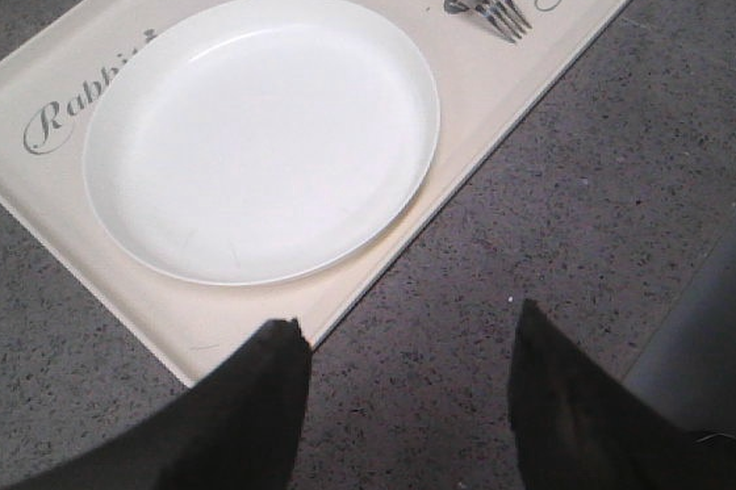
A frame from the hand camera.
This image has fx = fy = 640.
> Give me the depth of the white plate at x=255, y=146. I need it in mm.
I'd say 347 millimeters.
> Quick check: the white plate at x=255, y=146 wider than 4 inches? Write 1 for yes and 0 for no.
1
